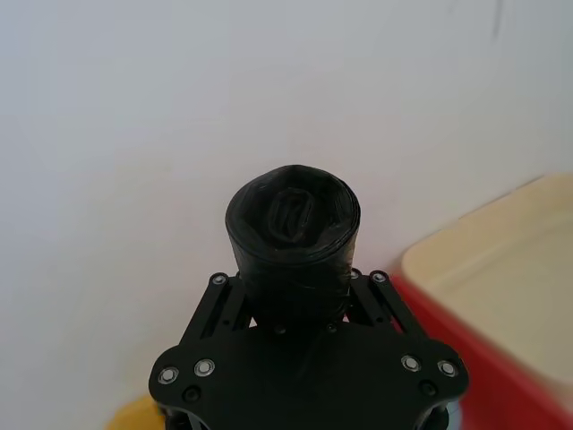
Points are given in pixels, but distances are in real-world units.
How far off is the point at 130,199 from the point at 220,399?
23.7 centimetres

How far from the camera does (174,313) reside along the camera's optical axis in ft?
1.141

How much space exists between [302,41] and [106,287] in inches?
10.92

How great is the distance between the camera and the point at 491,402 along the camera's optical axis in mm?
324

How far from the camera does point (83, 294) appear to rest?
0.299 meters

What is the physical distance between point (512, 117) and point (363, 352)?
0.525 m

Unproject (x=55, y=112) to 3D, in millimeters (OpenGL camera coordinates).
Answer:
(-164, 74, -248)

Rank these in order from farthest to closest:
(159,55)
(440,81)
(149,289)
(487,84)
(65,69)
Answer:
1. (487,84)
2. (440,81)
3. (149,289)
4. (159,55)
5. (65,69)

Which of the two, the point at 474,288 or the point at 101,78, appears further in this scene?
the point at 474,288

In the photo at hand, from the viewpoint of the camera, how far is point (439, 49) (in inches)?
15.32

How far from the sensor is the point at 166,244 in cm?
32.0

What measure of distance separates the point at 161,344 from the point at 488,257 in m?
0.486

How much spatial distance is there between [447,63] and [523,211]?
30.7 centimetres

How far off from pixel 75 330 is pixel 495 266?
1.824 feet

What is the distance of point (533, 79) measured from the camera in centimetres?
49.0

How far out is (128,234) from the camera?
301mm

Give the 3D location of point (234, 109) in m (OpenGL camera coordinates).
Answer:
(-0.045, 0.093, -0.307)

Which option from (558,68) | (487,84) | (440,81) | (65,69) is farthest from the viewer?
(558,68)

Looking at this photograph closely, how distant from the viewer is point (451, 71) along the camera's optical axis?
0.410 m

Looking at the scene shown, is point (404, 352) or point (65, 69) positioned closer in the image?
point (404, 352)

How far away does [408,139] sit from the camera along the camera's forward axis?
1.368ft

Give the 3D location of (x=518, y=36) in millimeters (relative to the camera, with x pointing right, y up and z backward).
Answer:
(297, 229, -444)
